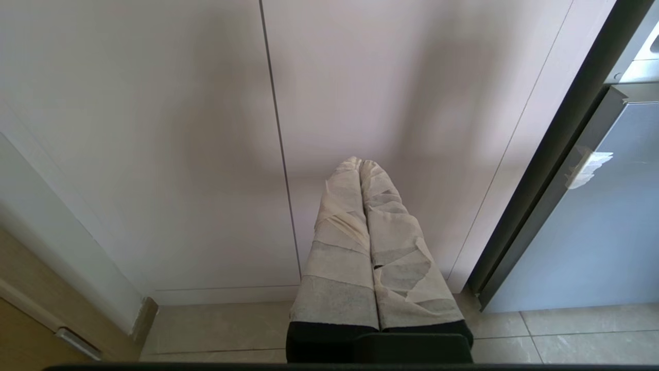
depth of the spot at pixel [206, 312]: 1058 mm.
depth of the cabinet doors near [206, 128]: 616 mm.
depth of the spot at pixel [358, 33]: 514 mm.
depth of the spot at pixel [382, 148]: 671 mm.
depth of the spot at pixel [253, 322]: 1037 mm.
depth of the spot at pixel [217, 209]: 765 mm.
